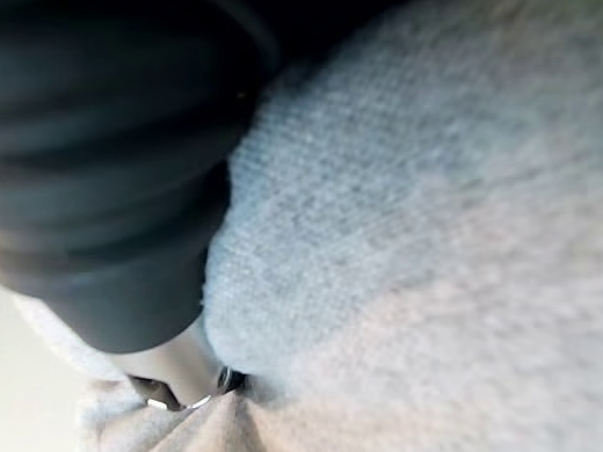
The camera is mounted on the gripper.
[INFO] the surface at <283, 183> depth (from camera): 2.5 inches.
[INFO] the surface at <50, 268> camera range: 2.3 inches.
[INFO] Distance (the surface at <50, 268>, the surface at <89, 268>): 0.3 inches.
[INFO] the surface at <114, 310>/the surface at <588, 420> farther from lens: The surface at <114, 310>.
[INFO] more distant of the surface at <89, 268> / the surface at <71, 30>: The surface at <89, 268>.
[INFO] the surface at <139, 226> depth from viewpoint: 2.4 inches.
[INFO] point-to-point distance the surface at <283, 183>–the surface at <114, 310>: 1.6 inches.
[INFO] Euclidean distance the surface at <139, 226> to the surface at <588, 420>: 2.7 inches.
